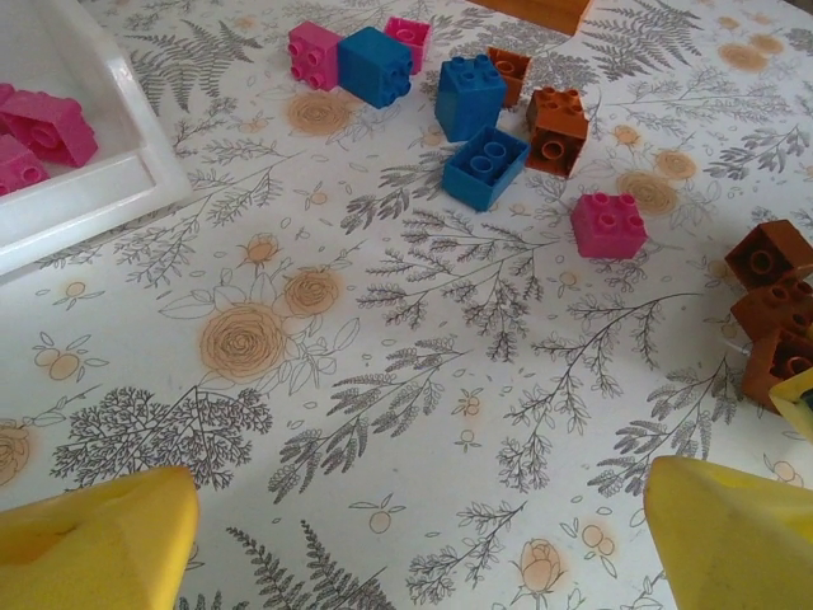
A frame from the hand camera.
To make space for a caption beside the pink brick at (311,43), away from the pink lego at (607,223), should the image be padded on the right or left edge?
Left.
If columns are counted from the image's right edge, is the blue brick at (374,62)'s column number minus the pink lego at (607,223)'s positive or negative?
Positive.
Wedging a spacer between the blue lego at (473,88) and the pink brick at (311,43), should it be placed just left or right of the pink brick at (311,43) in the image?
Right.
